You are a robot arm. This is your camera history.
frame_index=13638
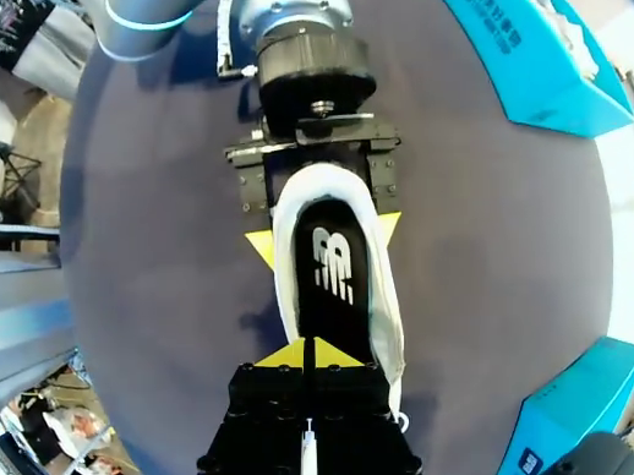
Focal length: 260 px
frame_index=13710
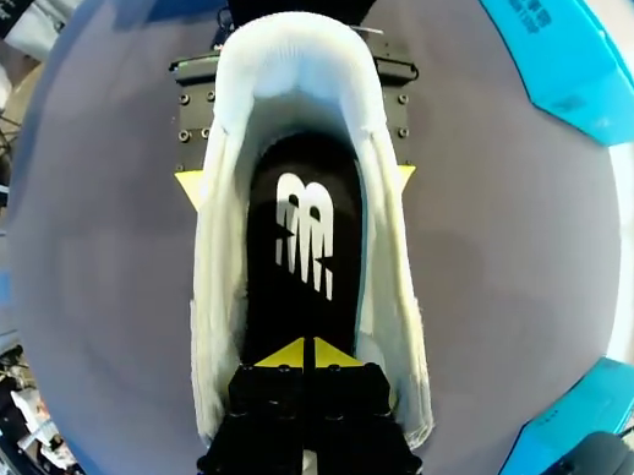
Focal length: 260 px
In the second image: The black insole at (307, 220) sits 12 centimetres from the camera.
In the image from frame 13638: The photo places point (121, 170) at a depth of 24 centimetres.
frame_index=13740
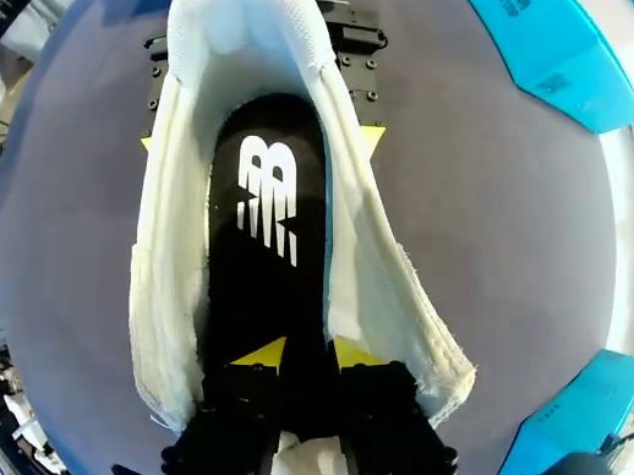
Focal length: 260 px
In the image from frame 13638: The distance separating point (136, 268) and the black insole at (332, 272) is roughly 21 centimetres.
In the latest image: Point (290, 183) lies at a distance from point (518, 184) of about 21 centimetres.
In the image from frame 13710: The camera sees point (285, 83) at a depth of 7 centimetres.
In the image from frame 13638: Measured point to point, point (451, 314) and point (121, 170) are 41 centimetres apart.
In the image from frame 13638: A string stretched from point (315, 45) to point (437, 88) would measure 22 centimetres.
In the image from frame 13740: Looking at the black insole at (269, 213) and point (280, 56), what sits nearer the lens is point (280, 56).
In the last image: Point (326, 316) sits 11 centimetres from the camera.
